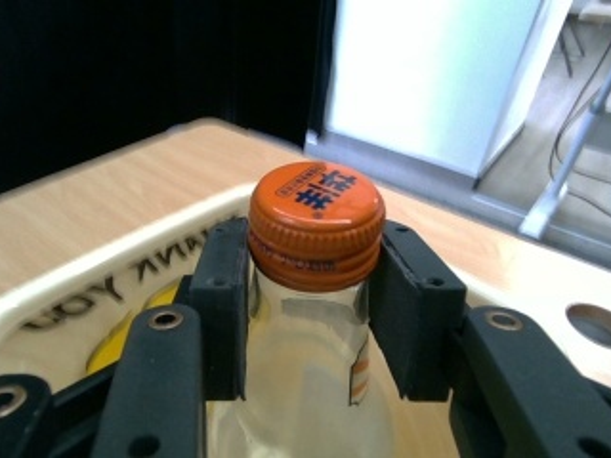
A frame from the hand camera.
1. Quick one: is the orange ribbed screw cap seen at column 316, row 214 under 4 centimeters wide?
Yes
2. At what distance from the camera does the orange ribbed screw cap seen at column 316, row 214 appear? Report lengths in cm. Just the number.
7.9
